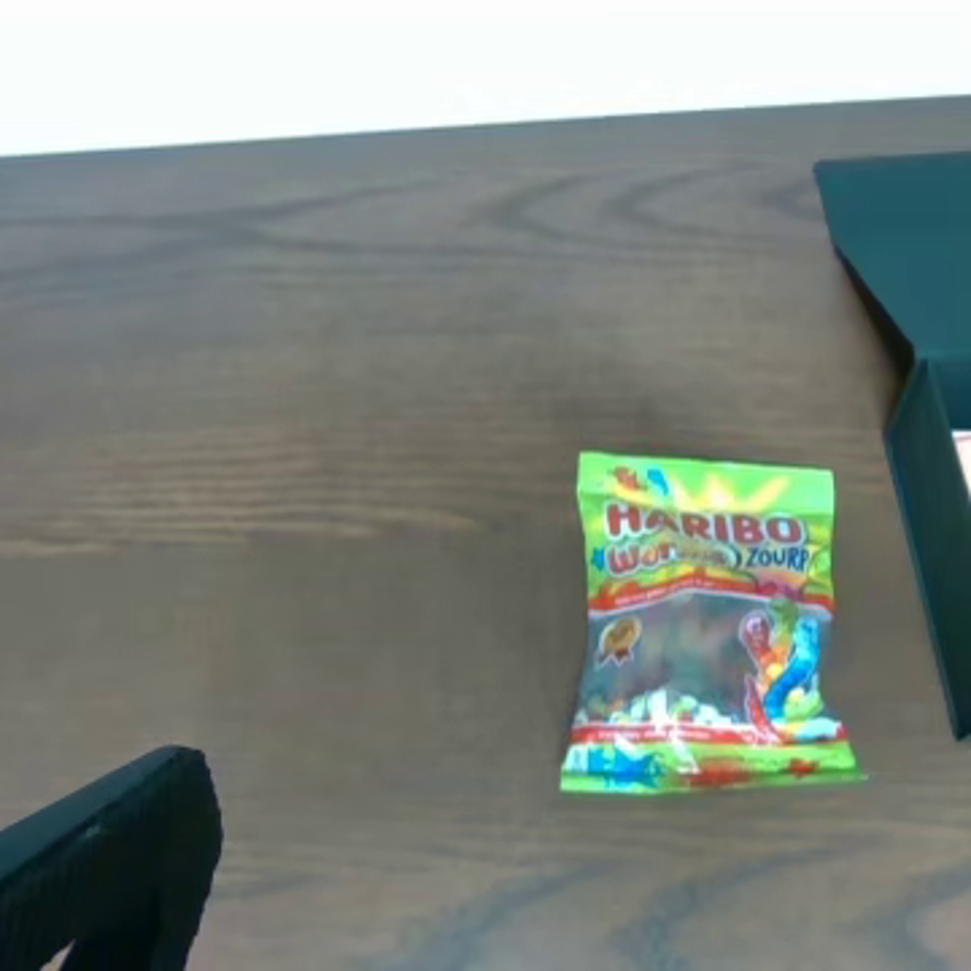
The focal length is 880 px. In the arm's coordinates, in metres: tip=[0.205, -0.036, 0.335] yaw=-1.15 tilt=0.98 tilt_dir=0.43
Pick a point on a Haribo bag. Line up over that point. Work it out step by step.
Haribo bag: pixel (702, 716)
Where the gripper would land: (625, 949)
Error right in the picture ≈ 0.037 m
Error up in the picture ≈ 0.096 m
Picture right, in the arm's axes = (cos(yaw), sin(yaw)) = (cos(-1.15), sin(-1.15)) = (0.408, -0.913)
Picture up, in the arm's axes = (-sin(yaw), cos(yaw)) = (0.913, 0.408)
Move = error right * picture right + error up * picture up = 0.037 * (0.408, -0.913) + 0.096 * (0.913, 0.408) = (0.103, 0.005) m
New position = tip + move = (0.205, -0.036) + (0.103, 0.005) = (0.308, -0.031) m
Length of the move = sqrt(0.103^2 + 0.005^2) = 0.103 m
Lined up to begin with (within 0.02 m)? 0.103 >= 0.02, so no
